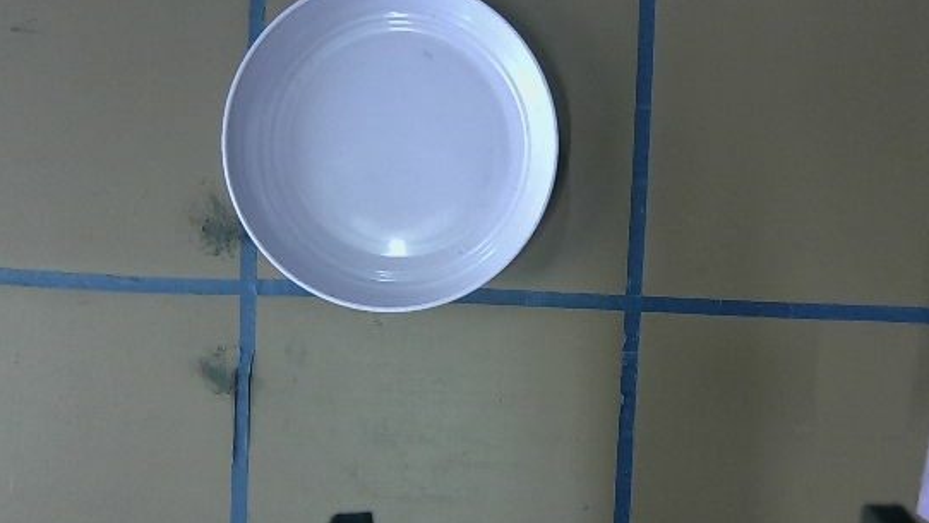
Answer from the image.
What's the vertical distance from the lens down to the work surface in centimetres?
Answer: About 49.0 centimeters.
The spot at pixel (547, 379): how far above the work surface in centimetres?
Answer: About 0.0 centimeters.
